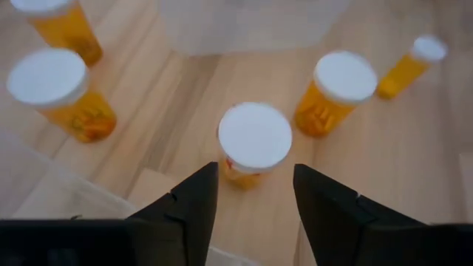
Query: Supposing the image were spun a quarter turn four times, would the white cap at x=255, y=133 lie to the left or right of the translucent orange bottle at x=48, y=84?
Result: right
Query: If the translucent orange bottle at x=48, y=84 were mistakenly moved to exactly where the white cap at x=255, y=133 is, would it shift to the right or left?
Result: right
